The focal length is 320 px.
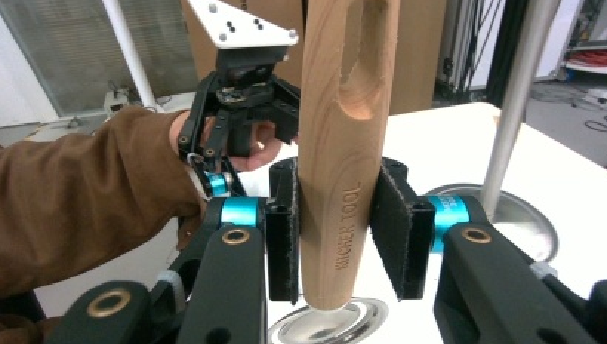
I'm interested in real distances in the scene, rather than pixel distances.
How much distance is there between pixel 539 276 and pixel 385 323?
248 mm

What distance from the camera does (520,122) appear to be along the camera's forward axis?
29.0 cm

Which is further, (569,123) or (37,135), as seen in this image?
(37,135)

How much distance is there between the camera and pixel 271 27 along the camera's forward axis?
0.834ft

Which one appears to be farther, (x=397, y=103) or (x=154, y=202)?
(x=397, y=103)

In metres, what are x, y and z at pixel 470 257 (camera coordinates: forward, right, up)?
(0.063, 0.032, -0.017)

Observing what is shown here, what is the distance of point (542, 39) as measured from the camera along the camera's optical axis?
0.810ft

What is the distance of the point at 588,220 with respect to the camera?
36.2 centimetres

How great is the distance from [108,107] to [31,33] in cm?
68.6

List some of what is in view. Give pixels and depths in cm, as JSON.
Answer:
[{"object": "handle", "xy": [344, 143], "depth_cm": 8.1}]

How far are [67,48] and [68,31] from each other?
109 millimetres

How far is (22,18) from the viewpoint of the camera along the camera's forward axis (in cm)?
199.2

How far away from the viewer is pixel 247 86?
27.7cm

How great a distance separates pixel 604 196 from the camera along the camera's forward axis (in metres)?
0.397

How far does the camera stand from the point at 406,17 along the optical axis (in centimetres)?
173.3

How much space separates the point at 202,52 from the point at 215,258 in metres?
1.831

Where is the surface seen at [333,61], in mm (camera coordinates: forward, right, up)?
(72, 7, 25)

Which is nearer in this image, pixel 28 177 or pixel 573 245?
pixel 28 177
